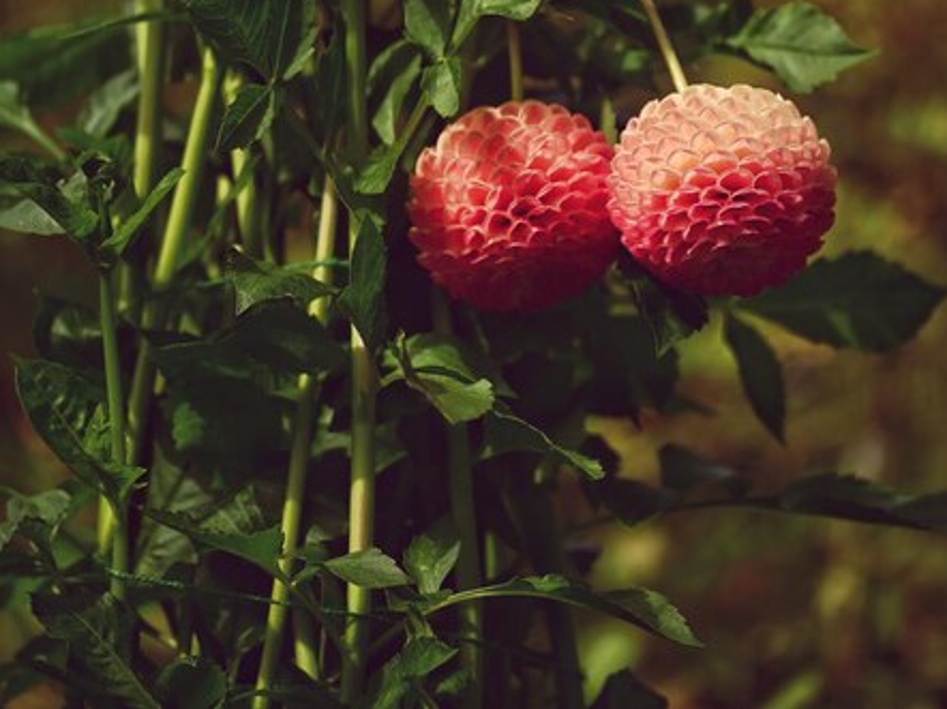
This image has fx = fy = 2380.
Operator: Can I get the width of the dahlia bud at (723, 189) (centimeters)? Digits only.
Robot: 7.7
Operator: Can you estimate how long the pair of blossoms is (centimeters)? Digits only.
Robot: 15.0
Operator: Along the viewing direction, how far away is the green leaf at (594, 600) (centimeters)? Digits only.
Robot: 82.4
